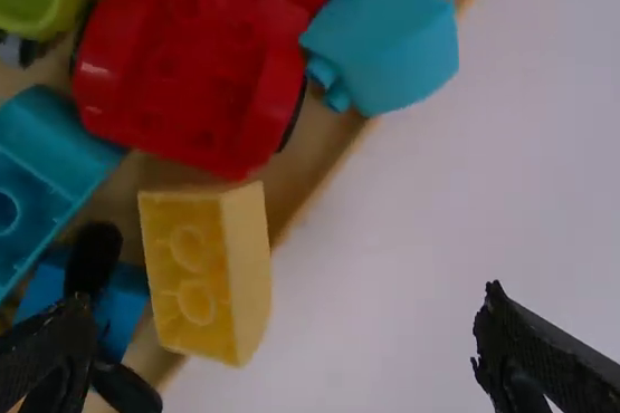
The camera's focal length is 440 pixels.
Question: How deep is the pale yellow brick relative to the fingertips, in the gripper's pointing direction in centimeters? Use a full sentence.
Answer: The remaining forward travel before the fingers are even with the pale yellow brick is 2.3 cm.

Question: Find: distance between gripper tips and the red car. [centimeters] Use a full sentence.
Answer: Right now, the red car is 7.3 cm from the gripper tips.

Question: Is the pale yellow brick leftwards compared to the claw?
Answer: yes

